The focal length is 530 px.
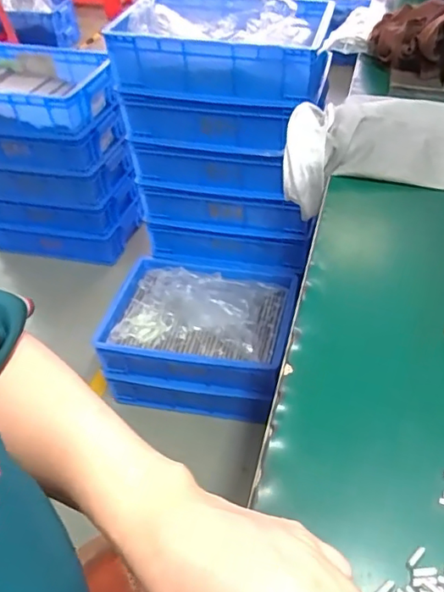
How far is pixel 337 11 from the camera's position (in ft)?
6.970

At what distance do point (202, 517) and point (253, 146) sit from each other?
90.6 centimetres

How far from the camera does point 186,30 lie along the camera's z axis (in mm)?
1073

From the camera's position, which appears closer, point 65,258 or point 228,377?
point 228,377

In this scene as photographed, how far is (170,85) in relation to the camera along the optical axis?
1.018 meters

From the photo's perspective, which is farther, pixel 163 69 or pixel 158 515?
pixel 163 69

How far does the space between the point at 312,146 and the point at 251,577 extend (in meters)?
0.444

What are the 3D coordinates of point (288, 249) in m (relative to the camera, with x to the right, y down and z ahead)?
(0.159, -0.106, 1.210)

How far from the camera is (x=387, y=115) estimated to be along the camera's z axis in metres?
0.578

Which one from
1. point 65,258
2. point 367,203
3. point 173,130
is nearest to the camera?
point 367,203

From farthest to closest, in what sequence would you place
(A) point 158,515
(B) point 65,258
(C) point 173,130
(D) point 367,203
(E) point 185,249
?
(B) point 65,258 → (E) point 185,249 → (C) point 173,130 → (D) point 367,203 → (A) point 158,515

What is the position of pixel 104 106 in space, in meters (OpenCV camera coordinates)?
(-0.288, -0.483, 1.431)

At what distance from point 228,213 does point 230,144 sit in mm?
169

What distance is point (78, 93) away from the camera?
53.22 inches

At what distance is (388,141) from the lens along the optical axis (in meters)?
0.548

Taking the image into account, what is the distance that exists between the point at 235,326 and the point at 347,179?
0.611m

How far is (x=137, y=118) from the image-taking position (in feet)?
3.576

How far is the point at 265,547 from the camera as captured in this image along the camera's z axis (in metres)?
0.228

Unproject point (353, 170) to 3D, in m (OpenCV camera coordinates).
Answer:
(0.142, -0.132, 0.551)

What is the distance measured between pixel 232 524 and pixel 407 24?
2.345 ft

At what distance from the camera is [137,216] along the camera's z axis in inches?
67.11

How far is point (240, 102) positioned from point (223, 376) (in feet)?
1.761

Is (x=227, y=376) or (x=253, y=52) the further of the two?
(x=227, y=376)
